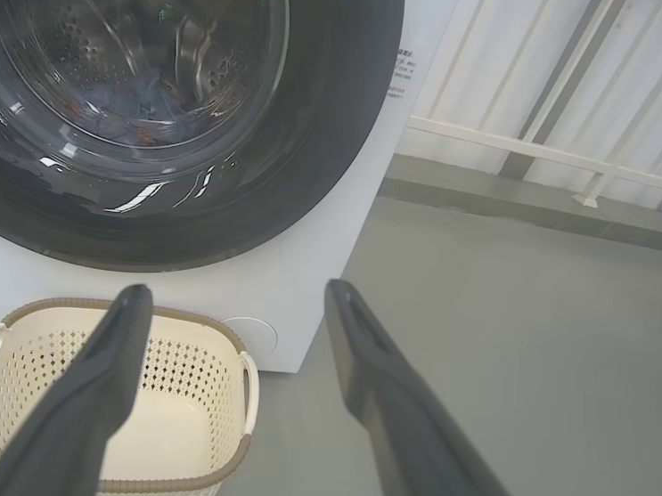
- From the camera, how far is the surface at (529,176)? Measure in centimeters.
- 179.7cm
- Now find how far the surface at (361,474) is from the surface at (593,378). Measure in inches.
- 23.7in
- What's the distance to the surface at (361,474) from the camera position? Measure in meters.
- 0.596m
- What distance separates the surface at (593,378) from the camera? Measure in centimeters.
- 96.5cm
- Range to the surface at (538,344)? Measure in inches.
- 39.5in
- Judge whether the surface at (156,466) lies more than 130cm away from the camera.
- no
